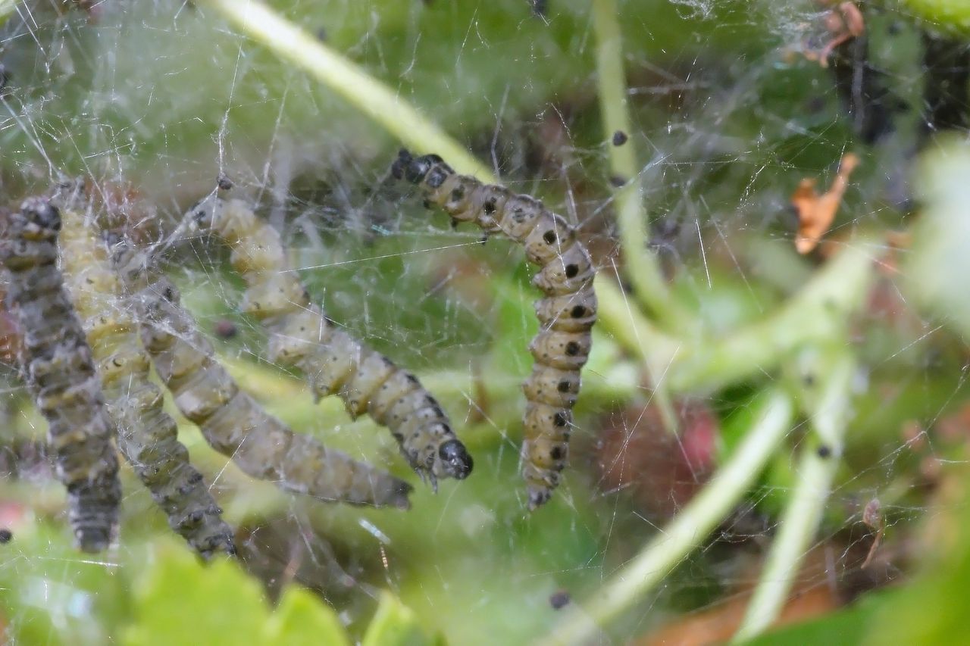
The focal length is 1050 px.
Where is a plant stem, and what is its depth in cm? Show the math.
Pixel: (802, 500)
Edges: (752, 636), (849, 354)
Size in pixels = sqrt((849 - 752)^2 + (636 - 354)^2) = 298 px
True size: about 1.5 cm
Depth = focal length * true size / size in pixels = 1050 * 1.5 / 298 = 5.3 cm
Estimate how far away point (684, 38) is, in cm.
5.4
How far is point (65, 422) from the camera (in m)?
0.05
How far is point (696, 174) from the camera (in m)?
0.05
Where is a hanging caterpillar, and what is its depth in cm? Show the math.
Pixel: (136, 390)
Edges: (66, 186), (206, 556)
Size in pixels = sqrt((206 - 66)^2 + (556 - 186)^2) = 396 px
True size: about 1.9 cm
Depth = focal length * true size / size in pixels = 1050 * 1.9 / 396 = 5.0 cm
